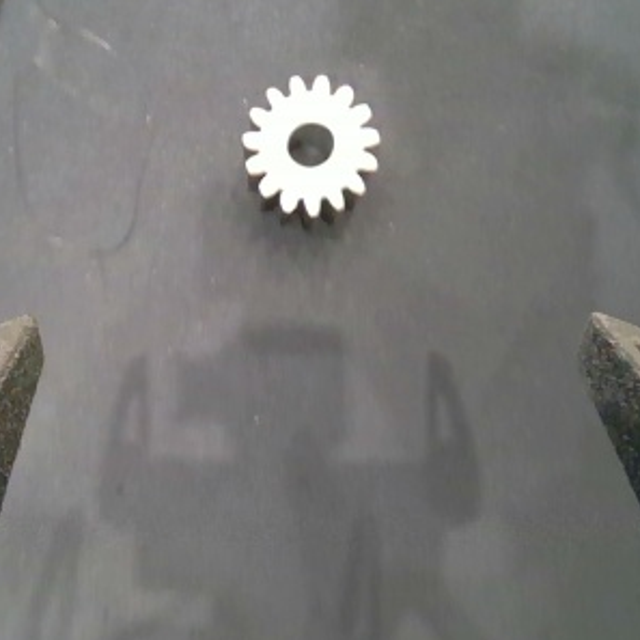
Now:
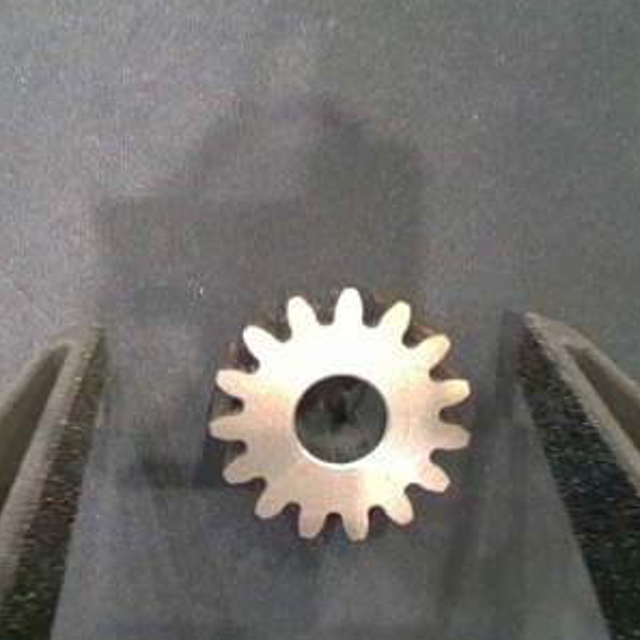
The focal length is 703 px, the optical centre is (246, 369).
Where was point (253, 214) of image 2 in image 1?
[279, 63]
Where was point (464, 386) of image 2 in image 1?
[376, 135]
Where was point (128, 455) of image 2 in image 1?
[188, 191]
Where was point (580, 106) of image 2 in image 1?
[459, 30]
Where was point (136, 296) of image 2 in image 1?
[209, 99]
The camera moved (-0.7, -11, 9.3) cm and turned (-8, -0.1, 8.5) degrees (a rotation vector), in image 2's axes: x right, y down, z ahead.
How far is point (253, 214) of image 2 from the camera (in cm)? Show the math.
Same point in image 1: (279, 63)
Lens distortion: small
Corrected for the turn = (279, 63) rotated by (8, 0.1, -8.5) degrees = (226, -64)
Disparity in y = -64 - 214 = -278 px
Pixels from centre = -64 - 369 = -433 px
Depth = (focal length · move down - pixels from centre · move ahead) / disparity = (703 · (-11) - (-433) · 9.3) / (-278) = (-7733 - (-4026.9)) / (-278) = -3706.1 / (-278) = 13.3 cm
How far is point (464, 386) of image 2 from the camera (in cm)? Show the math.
Same point in image 1: (376, 135)
Lens distortion: small
Corrected for the turn = (376, 135) rotated by (8, 0.1, -8.5) degrees = (339, 2)
Disparity in y = 2 - 386 = -384 px
Pixels from centre = 2 - 369 = -367 px
Depth = (focal length · move down - pixels from centre · move ahead) / disparity = (703 · (-11) - (-367) · 9.3) / (-384) = (-7733 - (-3413.1)) / (-384) = -4319.9 / (-384) = 11.2 cm
